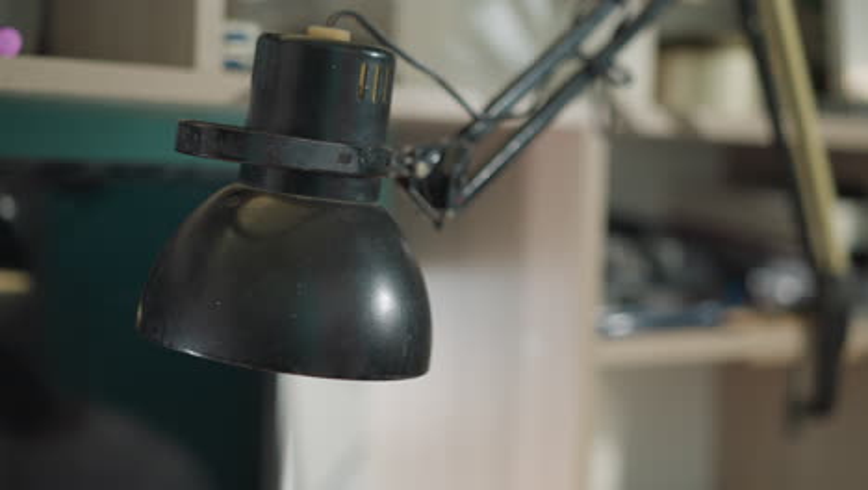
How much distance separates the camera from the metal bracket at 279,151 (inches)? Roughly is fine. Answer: ~35 inches
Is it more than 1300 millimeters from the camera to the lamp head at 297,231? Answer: no
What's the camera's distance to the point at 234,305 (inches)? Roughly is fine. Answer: ~34 inches
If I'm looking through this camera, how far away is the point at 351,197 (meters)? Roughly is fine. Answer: ~0.92 meters
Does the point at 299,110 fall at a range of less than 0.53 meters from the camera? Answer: no
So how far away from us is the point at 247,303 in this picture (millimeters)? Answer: ~865 millimeters
